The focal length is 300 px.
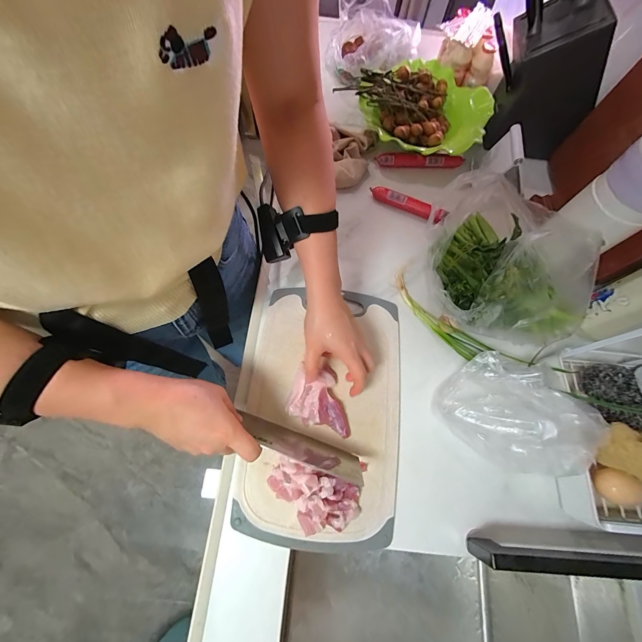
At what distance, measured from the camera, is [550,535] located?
37.9 cm

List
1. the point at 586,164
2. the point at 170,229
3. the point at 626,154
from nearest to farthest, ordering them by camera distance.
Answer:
the point at 170,229 → the point at 626,154 → the point at 586,164

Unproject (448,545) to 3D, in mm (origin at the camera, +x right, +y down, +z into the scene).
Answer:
(160, 281, 375)

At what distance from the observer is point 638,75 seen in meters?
0.48

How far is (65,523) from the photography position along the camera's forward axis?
1033 mm

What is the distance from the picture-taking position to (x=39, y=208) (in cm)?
17.0

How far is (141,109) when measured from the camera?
163mm

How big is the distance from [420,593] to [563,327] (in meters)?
0.52

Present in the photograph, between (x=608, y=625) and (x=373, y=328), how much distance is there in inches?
18.15

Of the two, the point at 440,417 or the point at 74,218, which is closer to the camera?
the point at 74,218

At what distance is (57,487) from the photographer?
42.09 inches

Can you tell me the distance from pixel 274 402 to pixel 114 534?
3.576 ft

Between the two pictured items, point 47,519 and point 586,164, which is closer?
point 586,164

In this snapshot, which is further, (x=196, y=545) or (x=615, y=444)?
(x=196, y=545)

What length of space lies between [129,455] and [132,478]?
8.3 cm

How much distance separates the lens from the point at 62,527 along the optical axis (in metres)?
1.03

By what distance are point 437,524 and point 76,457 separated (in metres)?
1.31

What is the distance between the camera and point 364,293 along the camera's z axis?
48.4 centimetres

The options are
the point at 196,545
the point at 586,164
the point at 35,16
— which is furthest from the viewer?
the point at 196,545

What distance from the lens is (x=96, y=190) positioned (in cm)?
18.5

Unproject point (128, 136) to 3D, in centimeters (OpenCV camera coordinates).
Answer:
(-11.1, -10.6, 17.2)

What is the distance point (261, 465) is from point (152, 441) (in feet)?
3.27

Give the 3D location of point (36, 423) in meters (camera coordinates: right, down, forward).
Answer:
(-1.097, 0.395, 1.157)
